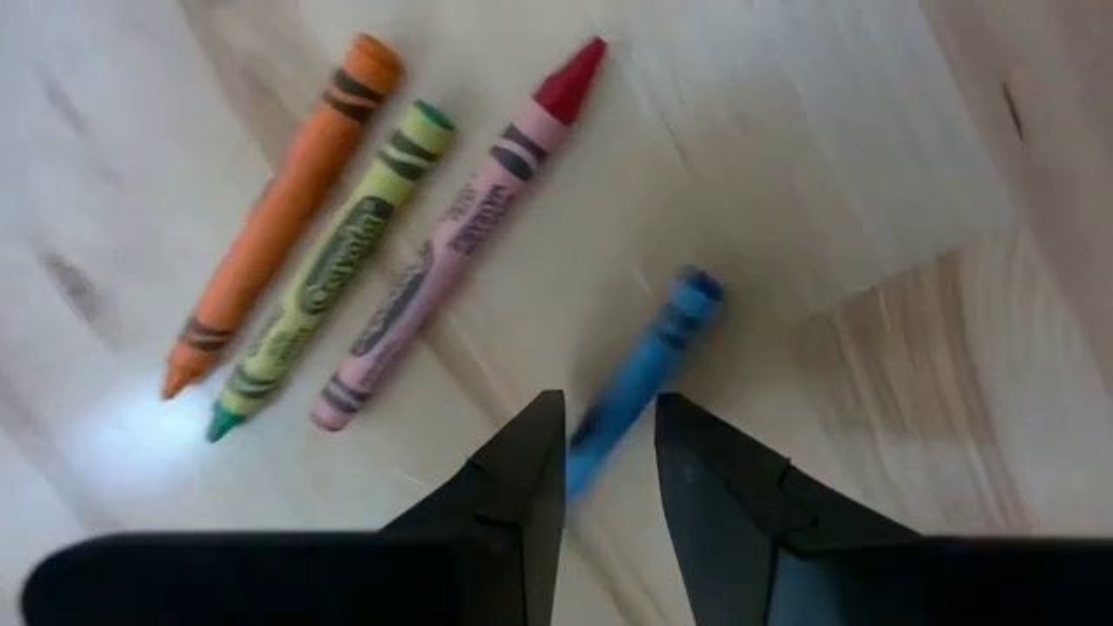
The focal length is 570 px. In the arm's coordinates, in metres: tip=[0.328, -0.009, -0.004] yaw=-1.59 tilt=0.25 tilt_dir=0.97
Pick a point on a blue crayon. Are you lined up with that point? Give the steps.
Blue crayon: pixel (686, 313)
Going straight down, the gripper lands at: (613, 416)
Error right in the picture ~ 0.013 m
Error up in the picture ~ 0.021 m
Picture right, in the arm's axes = (cos(yaw), sin(yaw)) = (cos(-1.59), sin(-1.59)) = (-0.019, -1.000)
Picture up, in the arm's axes = (-sin(yaw), cos(yaw)) = (1.000, -0.019)
Move = error right * picture right + error up * picture up = 0.013 * (-0.019, -1.000) + 0.021 * (1.000, -0.019) = (0.021, -0.013) m
New position = tip + move = (0.328, -0.009) + (0.021, -0.013) = (0.349, -0.022) m
Length of the move = sqrt(0.021**2 + (-0.013)**2) = 0.025 m
Lined up (within 0.02 m)? 0.025 >= 0.02, so no
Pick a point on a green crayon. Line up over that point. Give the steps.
Green crayon: pixel (419, 141)
Going straight down, the gripper lands at: (613, 416)
Error right in the picture ~ -0.034 m
Error up in the picture ~ 0.051 m
Picture right, in the arm's axes = (cos(yaw), sin(yaw)) = (cos(-1.59), sin(-1.59)) = (-0.019, -1.000)
Picture up, in the arm's axes = (-sin(yaw), cos(yaw)) = (1.000, -0.019)
Move = error right * picture right + error up * picture up = -0.034 * (-0.019, -1.000) + 0.051 * (1.000, -0.019) = (0.052, 0.033) m
New position = tip + move = (0.328, -0.009) + (0.052, 0.033) = (0.380, 0.024) m
Length of the move = sqrt(0.052**2 + 0.033**2) = 0.062 m
Lined up already (within 0.02 m)? 0.062 >= 0.02, so no
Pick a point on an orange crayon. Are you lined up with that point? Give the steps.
Orange crayon: pixel (322, 146)
Going straight down, the gripper lands at: (613, 416)
Error right in the picture ~ -0.053 m
Error up in the picture ~ 0.051 m
Picture right, in the arm's axes = (cos(yaw), sin(yaw)) = (cos(-1.59), sin(-1.59)) = (-0.019, -1.000)
Picture up, in the arm's axes = (-sin(yaw), cos(yaw)) = (1.000, -0.019)
Move = error right * picture right + error up * picture up = -0.053 * (-0.019, -1.000) + 0.051 * (1.000, -0.019) = (0.052, 0.052) m
New position = tip + move = (0.328, -0.009) + (0.052, 0.052) = (0.380, 0.043) m
Length of the move = sqrt(0.052**2 + 0.052**2) = 0.074 m
Lined up (within 0.02 m)? 0.074 >= 0.02, so no
